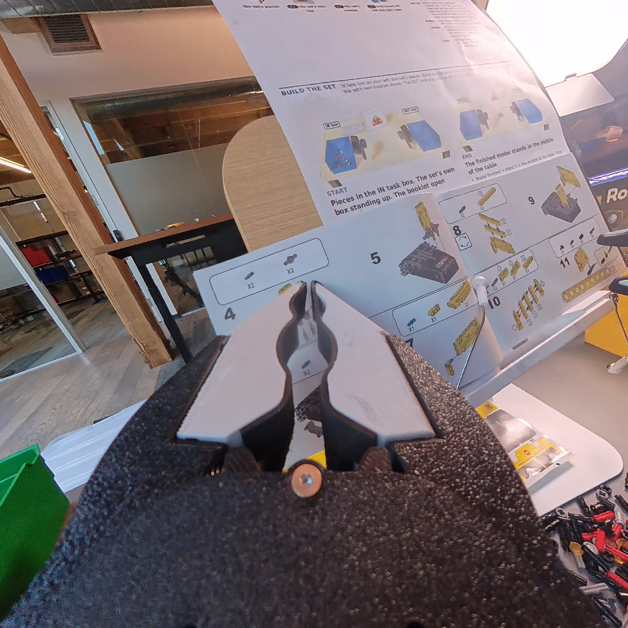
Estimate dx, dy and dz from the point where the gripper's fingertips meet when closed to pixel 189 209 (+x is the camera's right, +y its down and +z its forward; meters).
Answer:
(-1.512, -1.255, 3.057)

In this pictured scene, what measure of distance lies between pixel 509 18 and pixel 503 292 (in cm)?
43.9

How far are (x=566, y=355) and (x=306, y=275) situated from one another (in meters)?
0.46

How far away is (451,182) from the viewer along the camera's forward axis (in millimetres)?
212

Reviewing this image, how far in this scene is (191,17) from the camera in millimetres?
2648

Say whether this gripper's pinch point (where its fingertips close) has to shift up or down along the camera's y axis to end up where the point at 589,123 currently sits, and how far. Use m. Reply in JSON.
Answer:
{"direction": "up", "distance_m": 0.304}

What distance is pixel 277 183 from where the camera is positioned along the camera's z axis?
17.2cm

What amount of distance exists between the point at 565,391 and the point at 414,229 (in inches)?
13.59

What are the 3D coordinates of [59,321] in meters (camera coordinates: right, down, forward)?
(-2.922, 0.081, 3.019)

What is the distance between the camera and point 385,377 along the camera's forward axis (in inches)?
3.16

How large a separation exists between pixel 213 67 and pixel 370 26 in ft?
12.25

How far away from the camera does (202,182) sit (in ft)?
10.43

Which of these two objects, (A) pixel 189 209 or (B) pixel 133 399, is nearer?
(B) pixel 133 399

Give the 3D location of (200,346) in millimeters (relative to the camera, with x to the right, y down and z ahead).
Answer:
(-1057, 308, 2465)

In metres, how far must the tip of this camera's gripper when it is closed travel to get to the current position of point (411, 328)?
0.07

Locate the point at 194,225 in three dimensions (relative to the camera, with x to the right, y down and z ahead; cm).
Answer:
(-60.8, -45.2, 134.5)

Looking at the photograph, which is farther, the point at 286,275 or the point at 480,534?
the point at 286,275

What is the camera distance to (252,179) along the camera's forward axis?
0.550ft

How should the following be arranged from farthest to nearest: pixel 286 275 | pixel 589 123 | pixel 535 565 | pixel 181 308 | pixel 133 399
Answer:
pixel 181 308, pixel 133 399, pixel 589 123, pixel 286 275, pixel 535 565

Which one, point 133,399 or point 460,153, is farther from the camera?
point 133,399

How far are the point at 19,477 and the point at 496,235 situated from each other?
54.9cm

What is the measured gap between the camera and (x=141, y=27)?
2.55m

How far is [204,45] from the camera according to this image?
2754mm

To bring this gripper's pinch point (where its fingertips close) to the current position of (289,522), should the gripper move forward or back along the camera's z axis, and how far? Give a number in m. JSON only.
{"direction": "back", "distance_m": 0.106}

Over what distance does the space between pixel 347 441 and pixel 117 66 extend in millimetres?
4000

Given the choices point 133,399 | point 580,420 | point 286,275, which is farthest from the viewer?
point 133,399

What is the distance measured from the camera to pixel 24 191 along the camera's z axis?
13.481 ft
